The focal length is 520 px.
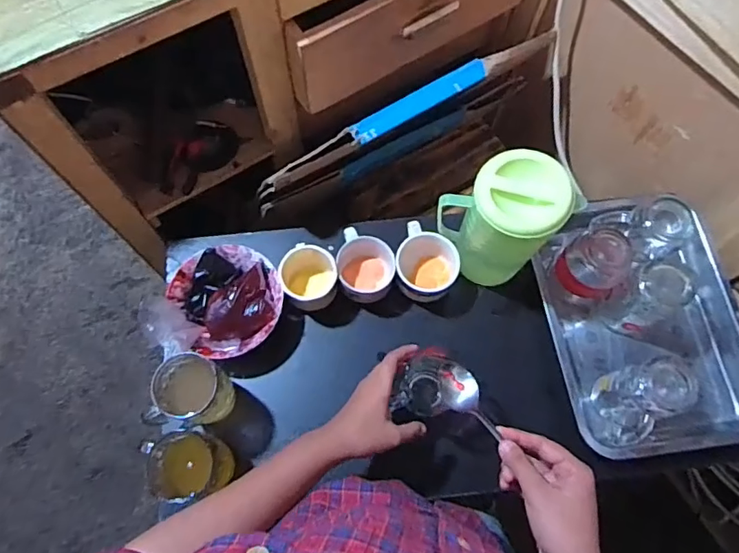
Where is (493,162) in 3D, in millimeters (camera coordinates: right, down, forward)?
(144, -132, 602)

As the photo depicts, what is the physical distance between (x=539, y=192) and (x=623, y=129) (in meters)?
0.423

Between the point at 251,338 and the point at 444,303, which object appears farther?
the point at 444,303

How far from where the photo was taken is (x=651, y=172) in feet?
2.887

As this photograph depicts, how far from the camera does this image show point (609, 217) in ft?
2.460

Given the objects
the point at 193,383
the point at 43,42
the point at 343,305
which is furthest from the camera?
the point at 343,305

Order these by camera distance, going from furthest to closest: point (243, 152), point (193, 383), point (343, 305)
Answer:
point (243, 152) → point (343, 305) → point (193, 383)

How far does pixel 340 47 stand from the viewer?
2.346 ft

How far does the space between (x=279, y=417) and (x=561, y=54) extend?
2.444 feet

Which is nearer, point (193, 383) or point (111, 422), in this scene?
point (193, 383)

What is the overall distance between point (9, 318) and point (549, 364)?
1.590 meters

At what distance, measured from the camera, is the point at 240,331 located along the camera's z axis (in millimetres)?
708

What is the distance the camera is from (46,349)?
5.122ft

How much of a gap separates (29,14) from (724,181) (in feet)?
3.048

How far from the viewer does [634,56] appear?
0.818 metres

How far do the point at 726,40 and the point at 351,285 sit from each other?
0.563m

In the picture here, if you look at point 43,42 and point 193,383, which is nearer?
point 43,42

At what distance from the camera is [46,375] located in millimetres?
1477

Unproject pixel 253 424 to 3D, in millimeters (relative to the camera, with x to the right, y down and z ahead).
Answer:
(-158, 201, 712)

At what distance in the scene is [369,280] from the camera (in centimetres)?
75.5

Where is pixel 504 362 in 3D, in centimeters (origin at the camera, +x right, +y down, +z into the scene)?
(18.4, 11.8, 71.5)

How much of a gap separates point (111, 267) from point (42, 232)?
11.18 inches

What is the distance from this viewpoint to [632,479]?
163.4 centimetres
